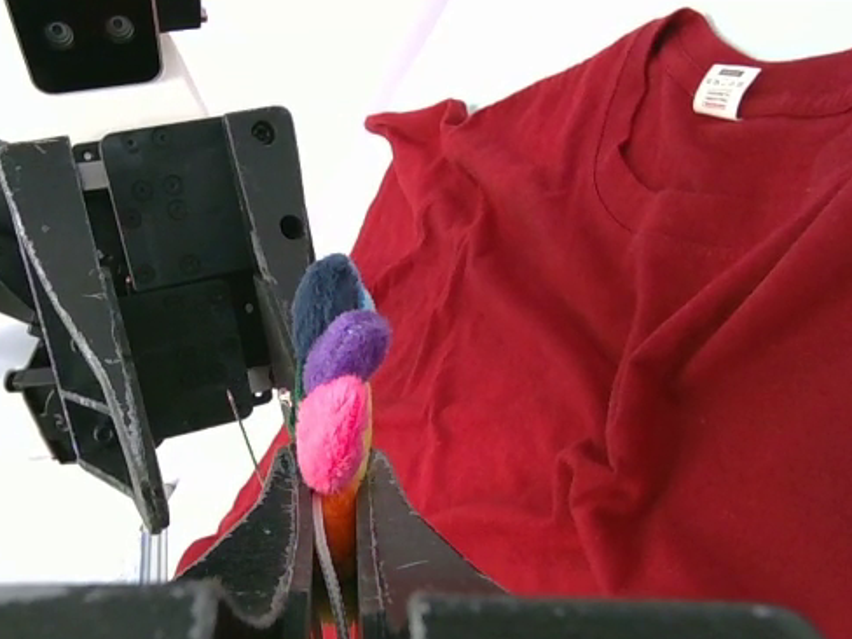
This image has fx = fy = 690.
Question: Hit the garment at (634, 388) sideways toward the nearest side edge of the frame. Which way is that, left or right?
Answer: right

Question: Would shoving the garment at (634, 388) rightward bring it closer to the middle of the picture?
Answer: no

